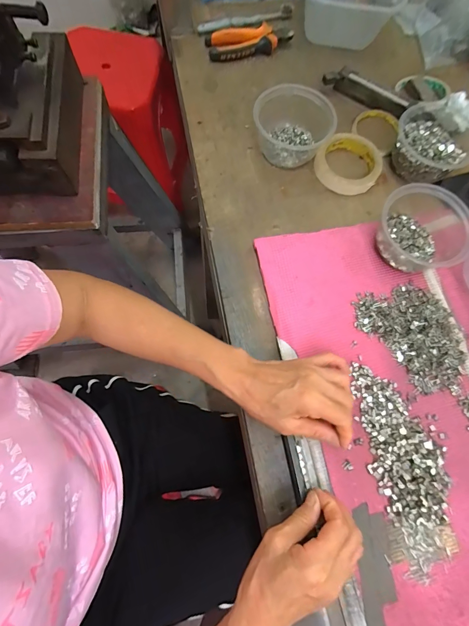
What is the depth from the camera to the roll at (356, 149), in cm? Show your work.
Edges: (313, 164), (382, 164)
True size parallel to the image plane ~ 10.4 cm
Size in the image = 382 - 313 = 69 px
Focal length ~ 330 px
Distance = focal length * true size / size in the image = 330 * 10.4 / 69 = 49.7 cm
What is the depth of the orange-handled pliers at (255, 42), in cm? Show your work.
Edges: (206, 46), (293, 32)
True size parallel to the image plane ~ 15.1 cm
Size in the image = sqrt((293 - 206)**2 + (46 - 32)**2) = 88 px
Distance = focal length * true size / size in the image = 330 * 15.1 / 88 = 56.6 cm
